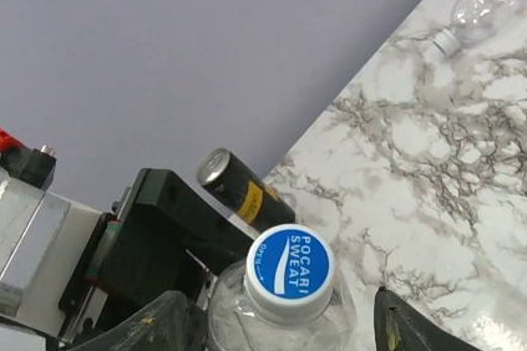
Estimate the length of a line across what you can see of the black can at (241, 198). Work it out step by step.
True span ≈ 5.0 cm
Edges: (232, 209), (258, 179)
Span in pixels = √((258 - 232)² + (209 - 179)²) = 40 px
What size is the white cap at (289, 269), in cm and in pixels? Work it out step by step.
True span ≈ 3.3 cm
Edges: (289, 224), (289, 324)
Span in pixels = 324 - 224 = 100 px
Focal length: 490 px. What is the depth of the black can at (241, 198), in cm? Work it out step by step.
Depth = focal length · true span / span in pixels = 490 · 5.0 / 40 = 61.2 cm
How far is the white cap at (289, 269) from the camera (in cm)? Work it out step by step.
Depth = focal length · true span / span in pixels = 490 · 3.3 / 100 = 16.2 cm
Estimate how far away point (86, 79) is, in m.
0.629
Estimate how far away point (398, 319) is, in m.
0.116
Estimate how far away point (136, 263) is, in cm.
23.0
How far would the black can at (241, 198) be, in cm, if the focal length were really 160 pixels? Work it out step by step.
Depth = focal length · true span / span in pixels = 160 · 5.0 / 40 = 20.0 cm
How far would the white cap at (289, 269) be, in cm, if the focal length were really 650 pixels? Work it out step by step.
Depth = focal length · true span / span in pixels = 650 · 3.3 / 100 = 21.4 cm
